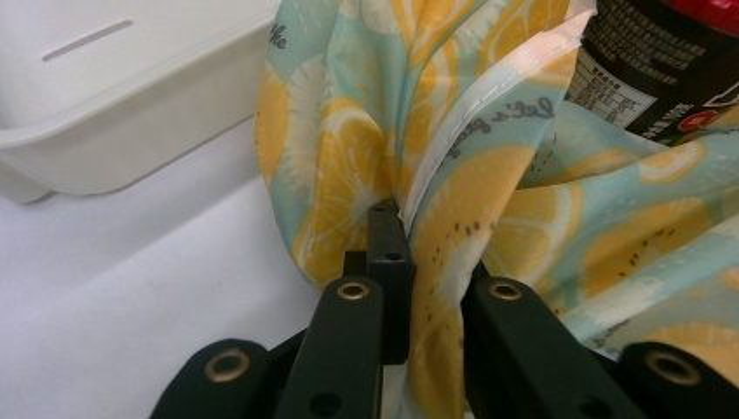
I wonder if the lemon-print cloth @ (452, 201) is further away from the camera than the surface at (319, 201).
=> no
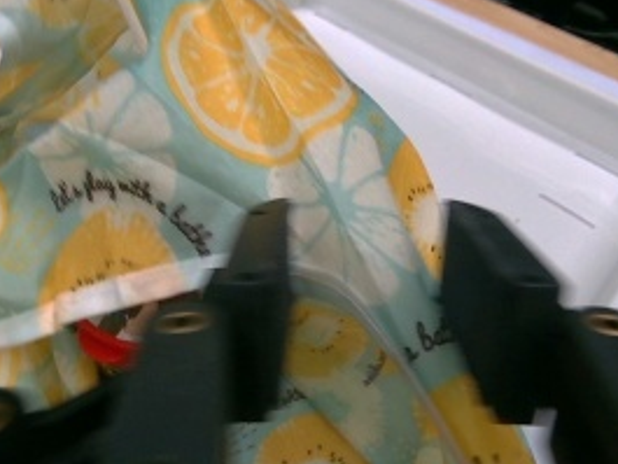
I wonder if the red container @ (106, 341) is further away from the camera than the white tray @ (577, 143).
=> no
